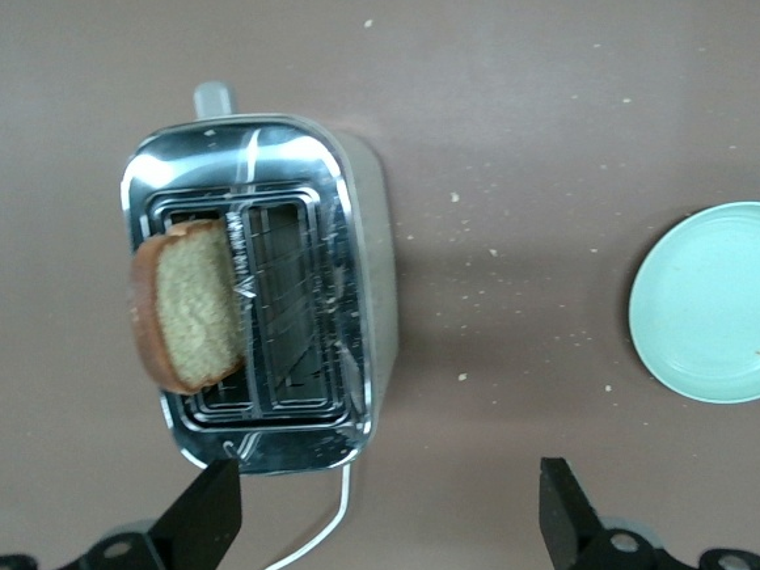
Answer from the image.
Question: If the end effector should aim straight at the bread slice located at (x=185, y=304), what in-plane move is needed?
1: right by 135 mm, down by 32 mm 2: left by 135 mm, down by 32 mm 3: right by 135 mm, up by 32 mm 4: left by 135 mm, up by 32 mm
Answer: 4: left by 135 mm, up by 32 mm

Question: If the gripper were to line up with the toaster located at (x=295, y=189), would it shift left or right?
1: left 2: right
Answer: 1: left

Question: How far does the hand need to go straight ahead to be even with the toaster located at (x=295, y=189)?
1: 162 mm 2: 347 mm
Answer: 1: 162 mm

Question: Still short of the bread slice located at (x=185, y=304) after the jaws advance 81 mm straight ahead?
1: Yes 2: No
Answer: 1: Yes

